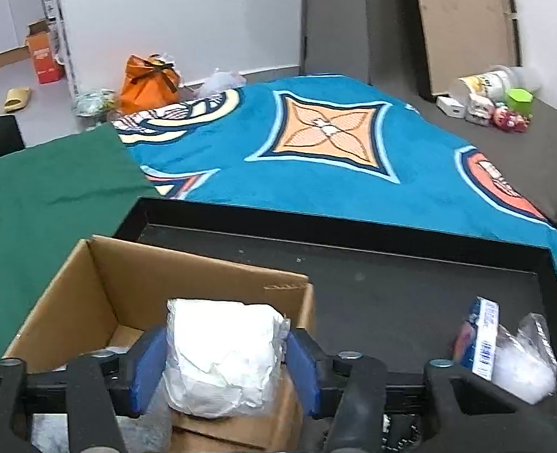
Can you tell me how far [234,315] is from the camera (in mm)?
127

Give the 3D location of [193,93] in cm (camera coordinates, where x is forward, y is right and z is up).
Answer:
(144.0, -29.4, 47.3)

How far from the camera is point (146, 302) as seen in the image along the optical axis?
287 millimetres

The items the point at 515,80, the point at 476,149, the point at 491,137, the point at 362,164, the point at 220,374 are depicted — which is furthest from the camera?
the point at 515,80

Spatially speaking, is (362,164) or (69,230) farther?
(362,164)

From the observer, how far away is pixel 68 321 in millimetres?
247

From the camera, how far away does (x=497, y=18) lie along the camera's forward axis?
802mm

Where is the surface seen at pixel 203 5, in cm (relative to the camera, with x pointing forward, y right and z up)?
(142.3, -26.1, 82.7)

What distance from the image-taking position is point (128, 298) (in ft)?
0.955

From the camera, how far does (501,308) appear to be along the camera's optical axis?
345 millimetres

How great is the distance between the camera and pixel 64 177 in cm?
49.2

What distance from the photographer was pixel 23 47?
2.099 meters

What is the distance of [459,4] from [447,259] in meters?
0.644

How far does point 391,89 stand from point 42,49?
69.44 inches

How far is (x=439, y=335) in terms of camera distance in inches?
12.93

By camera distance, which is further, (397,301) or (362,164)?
(362,164)

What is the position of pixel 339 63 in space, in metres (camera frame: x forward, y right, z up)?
(1.545, 0.246, 0.625)

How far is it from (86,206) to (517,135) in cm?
70.4

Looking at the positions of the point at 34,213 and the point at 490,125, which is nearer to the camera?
the point at 34,213

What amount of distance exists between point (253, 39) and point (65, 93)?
2.913 ft

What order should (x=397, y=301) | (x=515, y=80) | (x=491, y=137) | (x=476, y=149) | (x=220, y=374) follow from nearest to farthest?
(x=220, y=374) < (x=397, y=301) < (x=476, y=149) < (x=491, y=137) < (x=515, y=80)

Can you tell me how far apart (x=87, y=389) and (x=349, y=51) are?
1575mm

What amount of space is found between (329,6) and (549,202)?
4.115ft
